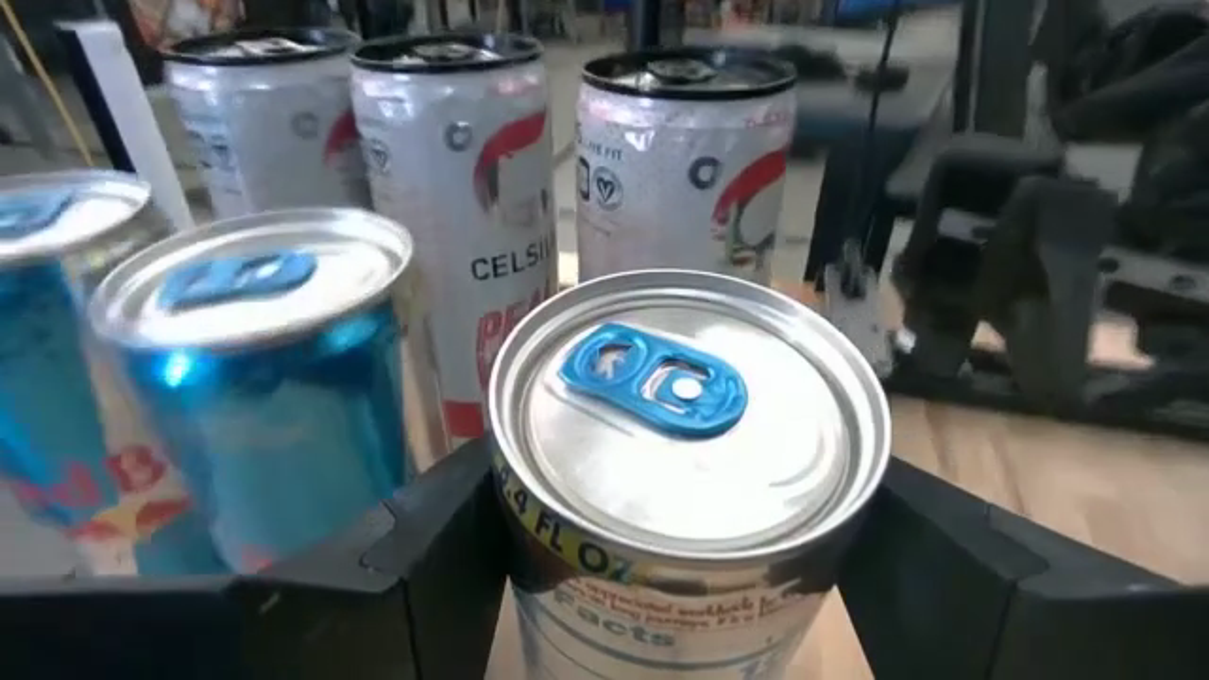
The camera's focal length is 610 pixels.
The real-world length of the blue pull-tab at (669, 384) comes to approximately 2.3 centimetres.
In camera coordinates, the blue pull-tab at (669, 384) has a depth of 8.0 centimetres.
